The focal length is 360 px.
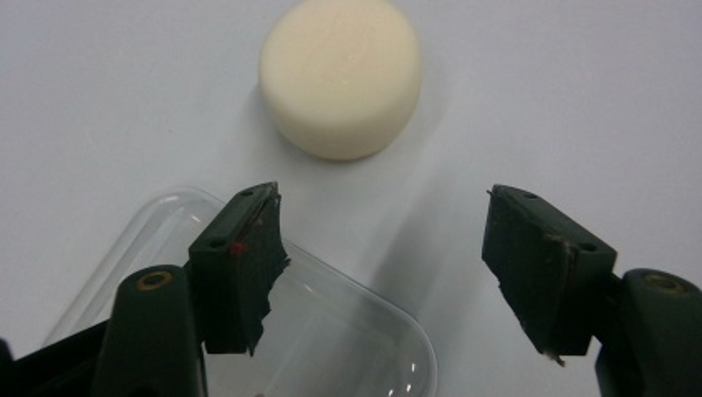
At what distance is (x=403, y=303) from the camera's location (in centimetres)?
14.5

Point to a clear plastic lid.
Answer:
[331, 330]

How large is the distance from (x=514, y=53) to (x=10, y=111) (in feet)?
0.857

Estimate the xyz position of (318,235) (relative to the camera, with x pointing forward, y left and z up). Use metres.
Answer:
(0.156, 0.014, -0.016)

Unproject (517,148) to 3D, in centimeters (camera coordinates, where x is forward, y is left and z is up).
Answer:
(15.7, -7.3, 2.2)

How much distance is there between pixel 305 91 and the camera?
13.2 centimetres

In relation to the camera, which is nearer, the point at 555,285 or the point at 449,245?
the point at 555,285

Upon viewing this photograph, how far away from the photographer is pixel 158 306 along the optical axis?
0.200ft

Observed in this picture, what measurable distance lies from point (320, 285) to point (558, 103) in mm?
133

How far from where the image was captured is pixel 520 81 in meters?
0.166

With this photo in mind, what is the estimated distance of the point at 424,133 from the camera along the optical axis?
0.536 feet

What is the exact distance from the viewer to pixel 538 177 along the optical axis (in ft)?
0.501

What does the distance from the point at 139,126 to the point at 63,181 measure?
0.045 meters

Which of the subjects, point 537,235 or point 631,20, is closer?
point 537,235

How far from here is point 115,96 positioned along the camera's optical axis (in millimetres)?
187

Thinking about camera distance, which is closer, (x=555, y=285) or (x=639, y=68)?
(x=555, y=285)

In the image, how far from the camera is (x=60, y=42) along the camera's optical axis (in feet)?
0.657

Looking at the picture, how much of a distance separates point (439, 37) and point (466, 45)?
14 mm
